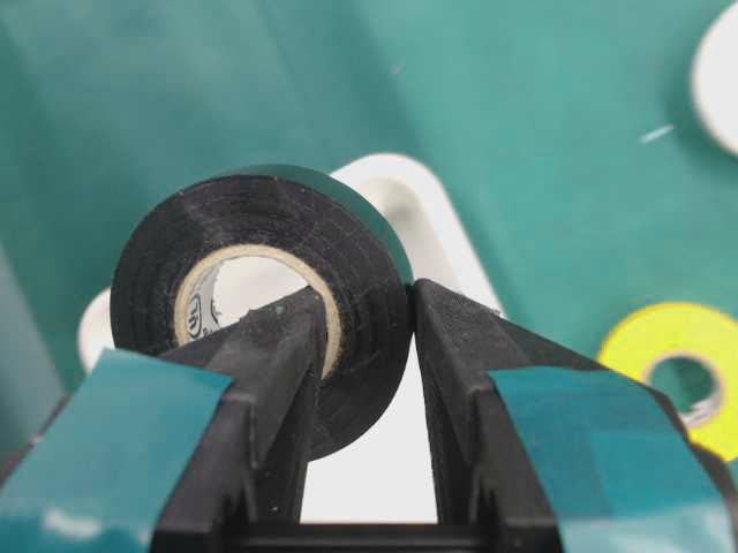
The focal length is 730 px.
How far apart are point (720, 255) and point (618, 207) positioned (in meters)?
0.050

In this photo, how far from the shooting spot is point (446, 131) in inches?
14.35

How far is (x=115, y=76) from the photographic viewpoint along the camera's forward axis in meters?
0.437

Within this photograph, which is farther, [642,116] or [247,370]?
[642,116]

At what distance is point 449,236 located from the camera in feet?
1.128

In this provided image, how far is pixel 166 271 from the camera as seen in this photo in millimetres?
157

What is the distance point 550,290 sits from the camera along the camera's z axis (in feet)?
1.171

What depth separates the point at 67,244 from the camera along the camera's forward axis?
0.444 meters

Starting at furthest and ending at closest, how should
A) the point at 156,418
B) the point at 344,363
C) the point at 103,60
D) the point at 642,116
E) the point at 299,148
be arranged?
the point at 103,60
the point at 299,148
the point at 642,116
the point at 344,363
the point at 156,418

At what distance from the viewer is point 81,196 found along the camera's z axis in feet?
1.447

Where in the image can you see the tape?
(260, 294)

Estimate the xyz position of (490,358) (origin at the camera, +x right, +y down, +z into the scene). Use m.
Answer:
(0.018, 0.012, 0.099)

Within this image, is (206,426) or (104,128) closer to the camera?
(206,426)

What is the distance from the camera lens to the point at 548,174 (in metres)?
0.352

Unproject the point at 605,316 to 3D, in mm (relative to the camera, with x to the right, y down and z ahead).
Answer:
(119, 21, 351)

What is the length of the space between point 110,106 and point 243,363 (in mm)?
380

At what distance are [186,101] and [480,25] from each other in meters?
0.168

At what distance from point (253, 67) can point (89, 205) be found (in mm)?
133
